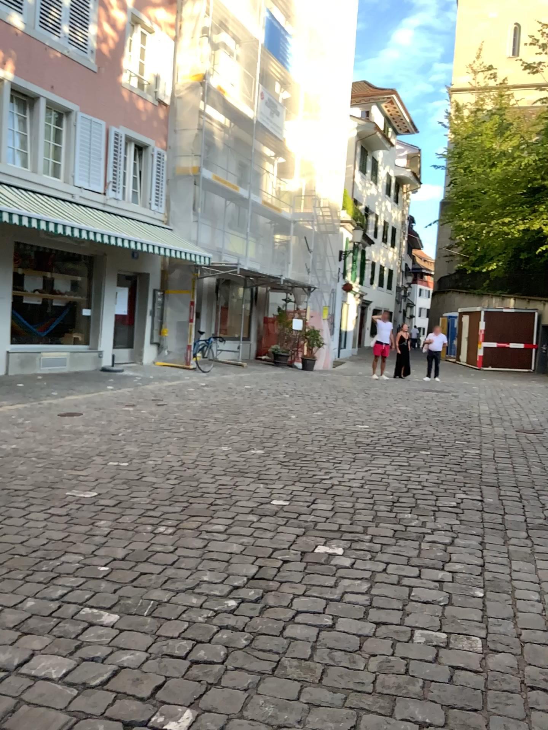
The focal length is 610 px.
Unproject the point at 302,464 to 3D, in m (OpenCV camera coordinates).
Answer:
(0.24, 0.88, 4.99)

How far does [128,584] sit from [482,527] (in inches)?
80.8

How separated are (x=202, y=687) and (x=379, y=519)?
1.89 metres

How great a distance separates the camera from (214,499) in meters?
4.08

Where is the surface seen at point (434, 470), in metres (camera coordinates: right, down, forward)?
(1.27, 0.90, 4.82)

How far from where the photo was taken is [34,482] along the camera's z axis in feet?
14.7

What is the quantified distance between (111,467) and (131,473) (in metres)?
0.26

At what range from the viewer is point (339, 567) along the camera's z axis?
9.87 ft

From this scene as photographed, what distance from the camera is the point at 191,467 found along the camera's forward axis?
16.1ft

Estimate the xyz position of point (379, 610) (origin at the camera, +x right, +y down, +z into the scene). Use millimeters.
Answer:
(448, 1065, 2570)

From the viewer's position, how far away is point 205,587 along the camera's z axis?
277cm

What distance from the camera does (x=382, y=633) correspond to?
238 centimetres

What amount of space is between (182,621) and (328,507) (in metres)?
1.63

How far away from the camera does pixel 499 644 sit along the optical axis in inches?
91.1

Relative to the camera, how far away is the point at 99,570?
9.67 feet

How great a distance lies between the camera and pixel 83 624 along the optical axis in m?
2.44

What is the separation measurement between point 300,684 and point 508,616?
1.00 metres
